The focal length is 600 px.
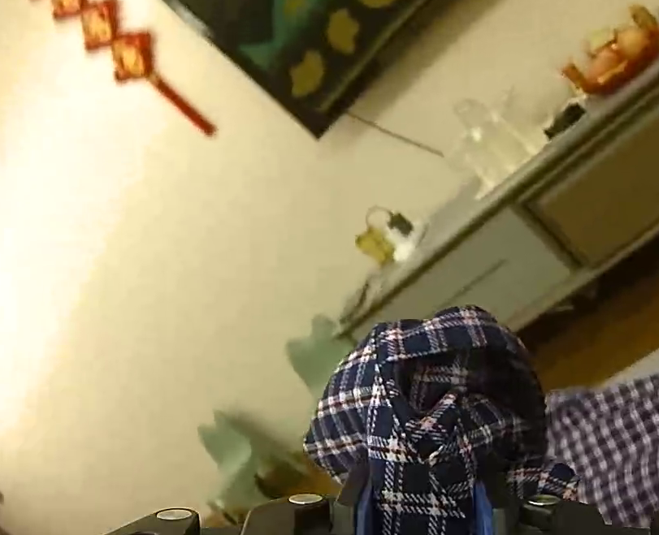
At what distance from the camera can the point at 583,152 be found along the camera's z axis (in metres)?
1.143

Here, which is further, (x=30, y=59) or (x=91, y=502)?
(x=91, y=502)

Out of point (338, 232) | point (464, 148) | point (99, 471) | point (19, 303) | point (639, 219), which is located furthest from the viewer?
point (99, 471)

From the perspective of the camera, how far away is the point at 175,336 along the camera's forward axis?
2308 mm

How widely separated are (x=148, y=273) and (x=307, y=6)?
1181 mm

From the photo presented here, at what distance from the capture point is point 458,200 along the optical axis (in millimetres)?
1568

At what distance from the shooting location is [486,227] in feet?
4.314

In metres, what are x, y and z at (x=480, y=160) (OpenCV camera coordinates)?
(0.342, -0.254, 1.357)

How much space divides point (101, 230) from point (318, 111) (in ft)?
3.450

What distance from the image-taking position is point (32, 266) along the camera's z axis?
2.423 m

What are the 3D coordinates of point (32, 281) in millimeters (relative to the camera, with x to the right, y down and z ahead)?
(-1332, 22, 2463)

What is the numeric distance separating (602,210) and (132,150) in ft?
4.973

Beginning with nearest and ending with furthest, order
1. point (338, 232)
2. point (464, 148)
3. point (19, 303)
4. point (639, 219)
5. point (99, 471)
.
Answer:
point (639, 219) → point (464, 148) → point (338, 232) → point (19, 303) → point (99, 471)

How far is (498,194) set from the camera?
4.207 feet

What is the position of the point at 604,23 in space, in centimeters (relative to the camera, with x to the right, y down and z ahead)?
(63.8, -62.1, 128.0)

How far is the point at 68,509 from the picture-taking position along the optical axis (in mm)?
3508

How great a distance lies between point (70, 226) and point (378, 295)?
4.537 ft

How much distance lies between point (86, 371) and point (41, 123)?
1.145 m

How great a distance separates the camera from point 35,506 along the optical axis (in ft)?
12.189

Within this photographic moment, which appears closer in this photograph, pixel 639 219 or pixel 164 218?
pixel 639 219

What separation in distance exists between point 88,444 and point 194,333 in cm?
121.7

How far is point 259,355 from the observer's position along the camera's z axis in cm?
219.7

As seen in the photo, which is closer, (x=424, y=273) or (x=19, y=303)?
(x=424, y=273)
